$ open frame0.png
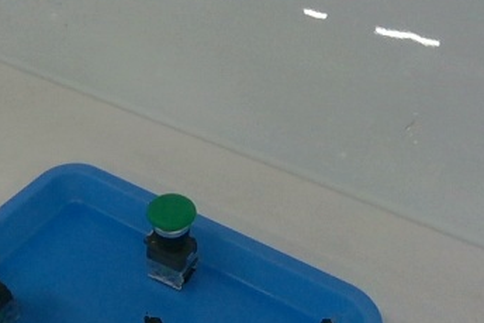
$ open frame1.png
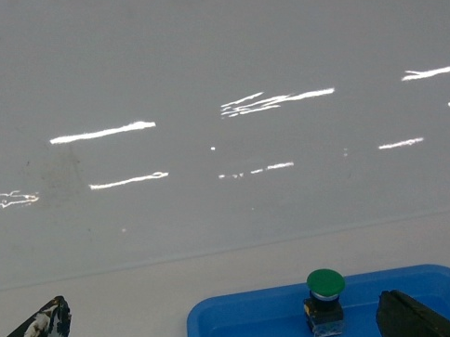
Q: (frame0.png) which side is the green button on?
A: left
